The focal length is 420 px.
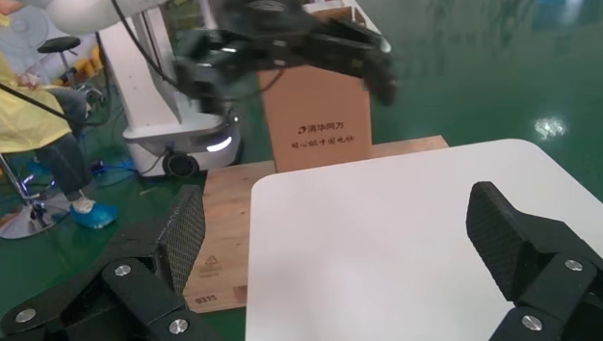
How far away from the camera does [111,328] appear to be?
9.8cm

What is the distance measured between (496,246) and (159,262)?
100mm

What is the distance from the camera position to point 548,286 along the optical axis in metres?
0.088

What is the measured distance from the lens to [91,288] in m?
0.099

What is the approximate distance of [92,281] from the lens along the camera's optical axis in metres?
0.099

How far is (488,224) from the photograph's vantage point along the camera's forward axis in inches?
5.25

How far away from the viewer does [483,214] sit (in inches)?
5.41

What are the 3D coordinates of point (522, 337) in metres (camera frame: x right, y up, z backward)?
(0.040, -0.030, -0.075)

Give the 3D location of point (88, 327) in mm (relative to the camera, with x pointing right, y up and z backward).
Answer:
(-47, -34, -93)

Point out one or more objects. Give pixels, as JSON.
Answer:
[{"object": "wooden pallet", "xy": [224, 235]}, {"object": "cardboard carton", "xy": [327, 120]}]

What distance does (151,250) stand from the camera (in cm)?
10.8

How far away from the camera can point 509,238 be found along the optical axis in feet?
0.391

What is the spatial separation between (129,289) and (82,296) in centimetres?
1.3
